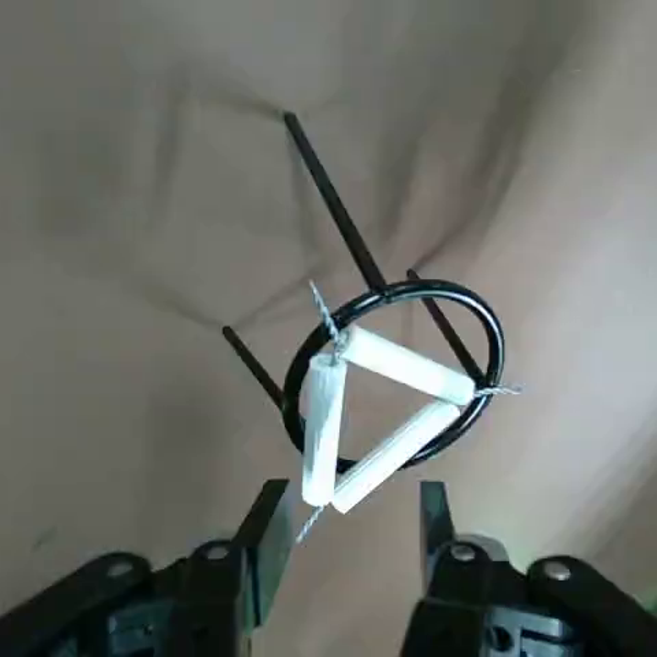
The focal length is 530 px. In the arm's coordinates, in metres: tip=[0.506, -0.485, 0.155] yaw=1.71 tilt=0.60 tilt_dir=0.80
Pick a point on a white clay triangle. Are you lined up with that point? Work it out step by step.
White clay triangle: at (404, 457)
Where the gripper would land if lowered vertically: (338, 465)
Offset right in the picture: about 0.024 m
Offset up in the picture: about -0.009 m
Picture right, in the arm's axes = (cos(yaw), sin(yaw)) = (cos(1.71), sin(1.71)) = (-0.139, 0.990)
Picture up, in the arm's axes = (-sin(yaw), cos(yaw)) = (-0.990, -0.139)
Move = offset right * picture right + offset up * picture up = 0.024 * (-0.139, 0.990) + (-0.009) * (-0.990, -0.139) = (0.006, 0.025) m
Goal = tip + move = (0.506, -0.485) + (0.006, 0.025) = (0.512, -0.460) m
Distance to move = sqrt(0.006^2 + 0.025^2) = 0.026 m
Lined up (within 0.02 m)? 0.026 >= 0.02, so no
